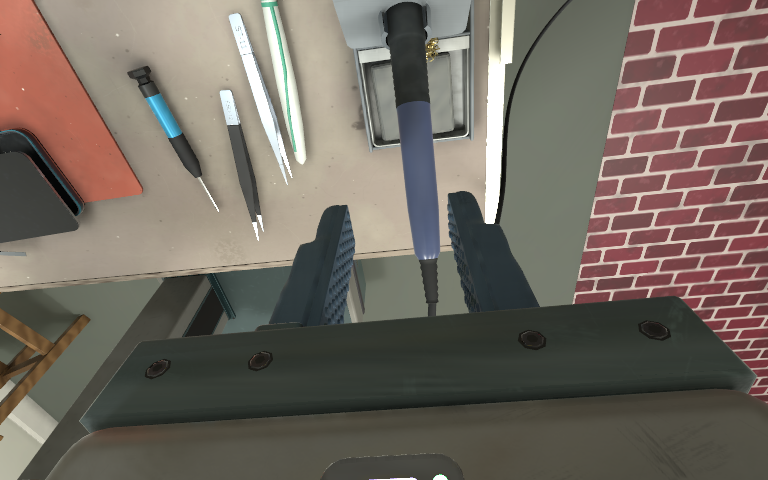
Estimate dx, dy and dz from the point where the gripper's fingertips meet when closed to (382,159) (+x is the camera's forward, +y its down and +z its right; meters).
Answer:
(0.141, -0.055, -0.008)

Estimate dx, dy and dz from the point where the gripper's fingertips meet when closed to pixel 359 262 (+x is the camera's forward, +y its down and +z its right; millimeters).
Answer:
(1009, 78, -81)

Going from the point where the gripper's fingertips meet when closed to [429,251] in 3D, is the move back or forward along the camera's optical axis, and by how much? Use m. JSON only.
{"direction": "forward", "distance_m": 0.027}

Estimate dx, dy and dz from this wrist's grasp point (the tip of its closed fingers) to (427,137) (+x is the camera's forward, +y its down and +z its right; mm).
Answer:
(27, -42, 15)

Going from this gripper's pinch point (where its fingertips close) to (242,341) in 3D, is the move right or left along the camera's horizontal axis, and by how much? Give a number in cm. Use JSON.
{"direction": "left", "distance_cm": 3.5}

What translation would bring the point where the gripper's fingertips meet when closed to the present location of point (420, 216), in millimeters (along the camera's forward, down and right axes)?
(27, -3, 11)

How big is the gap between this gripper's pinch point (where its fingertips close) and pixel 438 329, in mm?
93

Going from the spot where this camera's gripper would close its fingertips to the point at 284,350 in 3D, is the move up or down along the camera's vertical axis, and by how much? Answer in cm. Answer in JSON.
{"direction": "down", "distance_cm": 3.0}

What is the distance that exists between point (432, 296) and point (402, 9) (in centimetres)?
14.2

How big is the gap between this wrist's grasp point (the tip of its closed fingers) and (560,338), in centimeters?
10.2

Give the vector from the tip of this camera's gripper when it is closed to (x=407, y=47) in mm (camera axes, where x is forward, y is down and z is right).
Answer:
(24, -85, 5)

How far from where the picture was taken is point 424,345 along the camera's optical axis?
0.233ft

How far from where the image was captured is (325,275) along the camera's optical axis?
0.386 feet

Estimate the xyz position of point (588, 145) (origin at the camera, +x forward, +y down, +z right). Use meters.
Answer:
(1.017, -0.250, 0.541)

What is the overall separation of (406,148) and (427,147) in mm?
10

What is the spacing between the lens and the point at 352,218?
337mm

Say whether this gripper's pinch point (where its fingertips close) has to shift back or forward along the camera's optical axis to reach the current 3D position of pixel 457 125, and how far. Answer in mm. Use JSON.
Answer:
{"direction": "forward", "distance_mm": 120}

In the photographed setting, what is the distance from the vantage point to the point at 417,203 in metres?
0.19

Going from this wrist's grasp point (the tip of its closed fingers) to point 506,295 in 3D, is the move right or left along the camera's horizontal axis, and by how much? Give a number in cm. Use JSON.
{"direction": "right", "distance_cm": 2.4}
